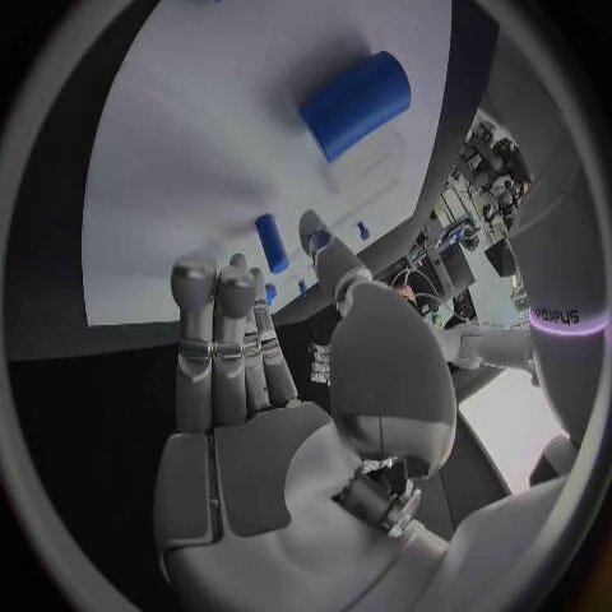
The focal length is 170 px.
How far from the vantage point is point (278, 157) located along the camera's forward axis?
9.9 centimetres

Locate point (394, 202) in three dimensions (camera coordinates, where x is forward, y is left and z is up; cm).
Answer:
(21.8, -14.0, 12.3)

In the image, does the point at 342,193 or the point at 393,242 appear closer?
the point at 342,193

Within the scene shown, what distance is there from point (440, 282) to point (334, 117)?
1434 millimetres

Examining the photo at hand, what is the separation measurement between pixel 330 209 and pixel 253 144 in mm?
113

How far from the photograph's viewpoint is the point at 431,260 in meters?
1.05

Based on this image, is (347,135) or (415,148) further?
(415,148)

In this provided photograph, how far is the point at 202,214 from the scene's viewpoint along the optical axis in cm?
10.2

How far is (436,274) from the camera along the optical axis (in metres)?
1.06

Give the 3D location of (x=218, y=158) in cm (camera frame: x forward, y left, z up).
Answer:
(7.8, 4.8, 6.8)

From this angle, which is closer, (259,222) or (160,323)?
(259,222)

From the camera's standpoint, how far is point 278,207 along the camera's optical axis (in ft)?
0.45

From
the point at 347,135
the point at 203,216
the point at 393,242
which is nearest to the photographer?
the point at 347,135

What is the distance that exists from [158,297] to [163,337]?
0.450 feet

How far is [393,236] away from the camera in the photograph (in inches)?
14.32

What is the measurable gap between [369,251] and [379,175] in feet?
0.77

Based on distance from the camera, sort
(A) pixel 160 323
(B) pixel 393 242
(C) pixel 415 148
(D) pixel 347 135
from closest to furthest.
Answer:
(D) pixel 347 135 → (C) pixel 415 148 → (A) pixel 160 323 → (B) pixel 393 242

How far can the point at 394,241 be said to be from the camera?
1.320 feet

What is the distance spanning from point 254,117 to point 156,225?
0.08m

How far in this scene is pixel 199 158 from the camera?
7.2 cm

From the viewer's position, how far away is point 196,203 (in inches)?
3.65

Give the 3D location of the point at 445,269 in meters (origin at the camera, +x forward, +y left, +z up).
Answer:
(1.015, -1.095, 0.206)
